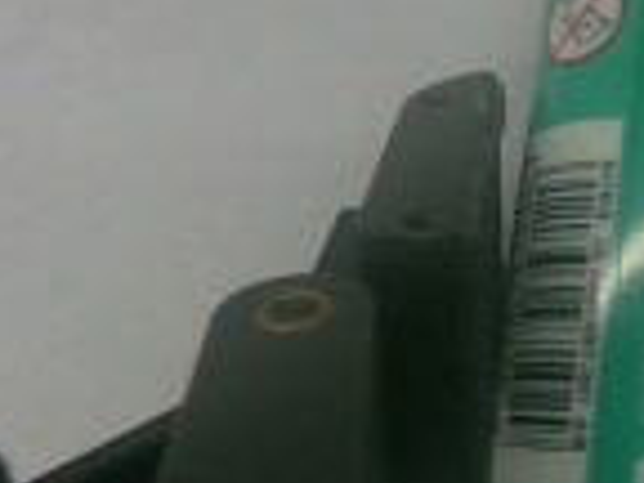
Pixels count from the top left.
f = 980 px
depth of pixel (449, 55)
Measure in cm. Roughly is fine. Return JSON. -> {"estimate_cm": 12}
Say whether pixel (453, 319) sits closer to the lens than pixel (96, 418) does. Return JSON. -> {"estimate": true}
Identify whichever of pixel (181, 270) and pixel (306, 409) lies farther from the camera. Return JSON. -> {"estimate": "pixel (181, 270)"}
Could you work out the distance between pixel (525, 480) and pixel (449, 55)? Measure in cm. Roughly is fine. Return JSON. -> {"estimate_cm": 6}
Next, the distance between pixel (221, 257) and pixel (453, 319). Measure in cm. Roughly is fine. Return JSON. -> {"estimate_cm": 5}
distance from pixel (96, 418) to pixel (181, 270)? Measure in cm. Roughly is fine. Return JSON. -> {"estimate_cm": 2}
